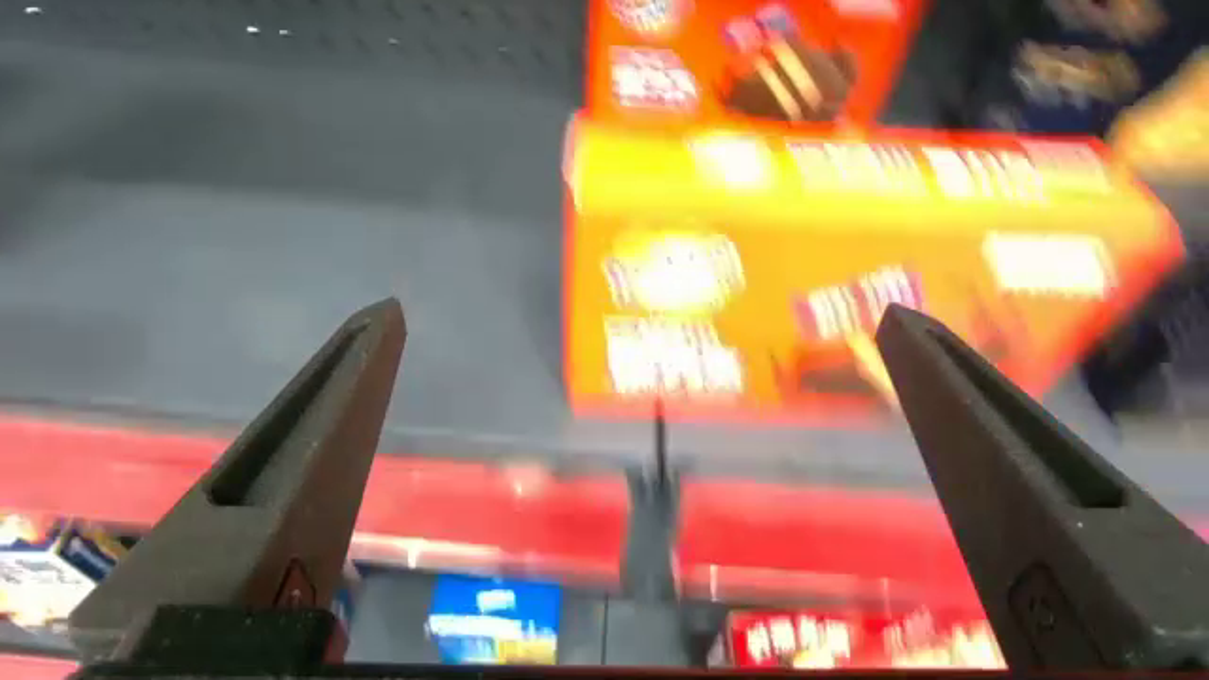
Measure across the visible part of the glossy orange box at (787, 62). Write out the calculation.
Actual size: about 18.3 cm
Endpoints: (590, 62), (900, 62)
Size in pixels = 900 - 590 = 310 px
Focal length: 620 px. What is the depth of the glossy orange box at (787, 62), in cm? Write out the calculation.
Depth = focal length * actual size / size in pixels = 620 * 18.3 / 310 = 36.6 cm
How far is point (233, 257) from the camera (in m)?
0.29
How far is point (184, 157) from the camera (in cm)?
33.3
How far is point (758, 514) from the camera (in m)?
0.23
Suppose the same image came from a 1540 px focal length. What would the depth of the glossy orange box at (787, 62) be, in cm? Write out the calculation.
Depth = focal length * actual size / size in pixels = 1540 * 18.3 / 310 = 90.9 cm
